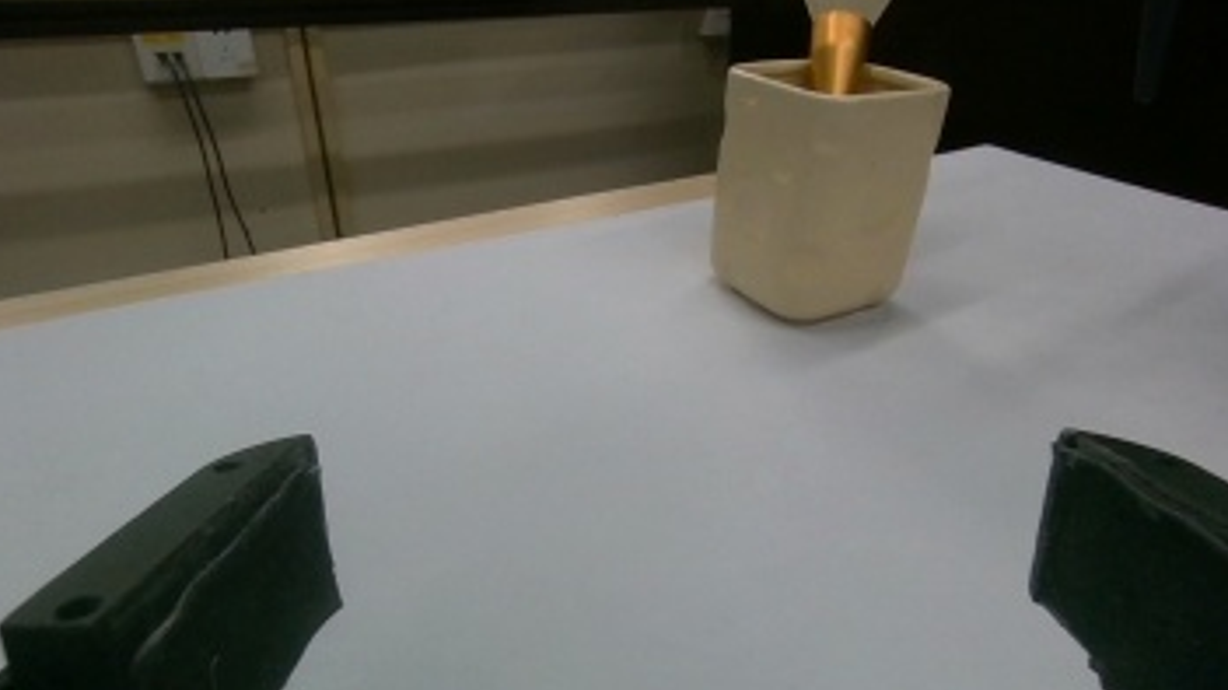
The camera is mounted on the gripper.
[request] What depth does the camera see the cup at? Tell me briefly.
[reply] The range from the camera to the cup is 33.2 centimeters.
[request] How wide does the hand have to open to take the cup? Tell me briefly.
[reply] A gripper closing on the cup needs an opening of about 9.8 centimeters.
